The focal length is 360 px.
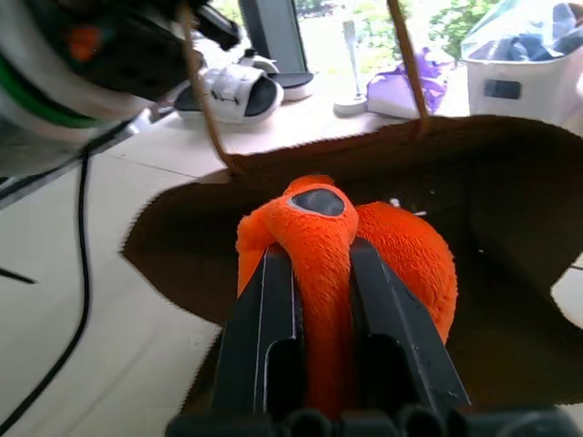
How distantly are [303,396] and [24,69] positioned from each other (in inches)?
5.55

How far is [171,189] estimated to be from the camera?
14.1 centimetres

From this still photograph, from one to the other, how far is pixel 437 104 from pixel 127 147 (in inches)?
21.03

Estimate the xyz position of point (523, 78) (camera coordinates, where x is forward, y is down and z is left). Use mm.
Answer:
(333, -131, -219)

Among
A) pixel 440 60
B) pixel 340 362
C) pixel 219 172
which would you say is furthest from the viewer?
pixel 440 60

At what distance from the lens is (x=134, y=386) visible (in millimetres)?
261

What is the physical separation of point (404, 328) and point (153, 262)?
118 mm

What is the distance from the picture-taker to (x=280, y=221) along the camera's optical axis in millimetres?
87

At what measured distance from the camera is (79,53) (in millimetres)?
115

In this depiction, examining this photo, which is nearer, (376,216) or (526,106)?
(376,216)

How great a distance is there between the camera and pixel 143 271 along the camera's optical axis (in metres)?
0.148

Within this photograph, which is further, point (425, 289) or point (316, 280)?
point (425, 289)

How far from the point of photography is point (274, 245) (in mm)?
87

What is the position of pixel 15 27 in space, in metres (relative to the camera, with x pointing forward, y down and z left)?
(0.119, -0.064, 0.090)

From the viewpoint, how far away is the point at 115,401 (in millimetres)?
254

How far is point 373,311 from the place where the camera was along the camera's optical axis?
0.063m

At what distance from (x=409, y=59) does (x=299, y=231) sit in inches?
2.89

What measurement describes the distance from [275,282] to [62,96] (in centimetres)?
11.7

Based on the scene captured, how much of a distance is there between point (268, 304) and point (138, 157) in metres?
0.611

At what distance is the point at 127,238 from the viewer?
0.144 metres

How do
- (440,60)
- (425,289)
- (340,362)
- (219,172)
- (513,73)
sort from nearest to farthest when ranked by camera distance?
(340,362), (425,289), (219,172), (513,73), (440,60)

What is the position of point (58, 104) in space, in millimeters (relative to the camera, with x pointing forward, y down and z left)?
(142, -46, 91)

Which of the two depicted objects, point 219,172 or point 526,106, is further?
point 526,106
